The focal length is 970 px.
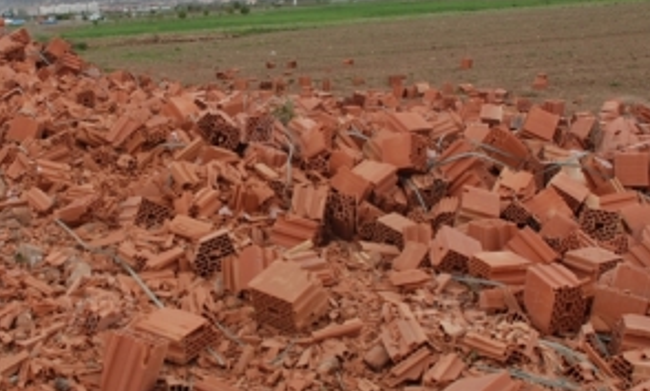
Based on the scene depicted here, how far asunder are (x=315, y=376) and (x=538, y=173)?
4.39 meters

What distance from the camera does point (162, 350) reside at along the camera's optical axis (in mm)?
5081

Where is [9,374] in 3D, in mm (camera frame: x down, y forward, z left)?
(961, 5075, 1687)

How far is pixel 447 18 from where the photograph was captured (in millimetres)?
47779

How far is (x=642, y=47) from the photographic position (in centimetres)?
2702

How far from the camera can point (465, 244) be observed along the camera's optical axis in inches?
274

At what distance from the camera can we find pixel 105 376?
16.4 ft

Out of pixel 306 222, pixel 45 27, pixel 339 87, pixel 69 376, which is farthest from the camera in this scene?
pixel 45 27

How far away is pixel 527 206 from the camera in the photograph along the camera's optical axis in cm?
800

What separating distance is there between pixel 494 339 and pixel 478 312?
1.76 ft

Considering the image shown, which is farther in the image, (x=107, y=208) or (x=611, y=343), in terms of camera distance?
(x=107, y=208)

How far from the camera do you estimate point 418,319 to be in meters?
6.05

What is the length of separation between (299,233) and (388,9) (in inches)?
2384

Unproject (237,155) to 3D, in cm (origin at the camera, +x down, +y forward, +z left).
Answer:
(-36, 861, 79)

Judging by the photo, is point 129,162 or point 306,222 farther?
point 129,162

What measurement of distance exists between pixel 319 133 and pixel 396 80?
330 inches

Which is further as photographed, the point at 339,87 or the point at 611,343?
the point at 339,87

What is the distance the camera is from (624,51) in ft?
85.9

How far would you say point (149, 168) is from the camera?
28.1ft

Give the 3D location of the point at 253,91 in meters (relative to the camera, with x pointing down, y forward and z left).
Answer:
(-1.90, 17.52, 1.32)

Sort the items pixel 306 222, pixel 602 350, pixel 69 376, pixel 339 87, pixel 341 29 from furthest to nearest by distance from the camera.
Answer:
pixel 341 29, pixel 339 87, pixel 306 222, pixel 602 350, pixel 69 376

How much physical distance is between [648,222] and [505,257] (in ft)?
6.15

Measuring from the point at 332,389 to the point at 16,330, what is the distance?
190 centimetres
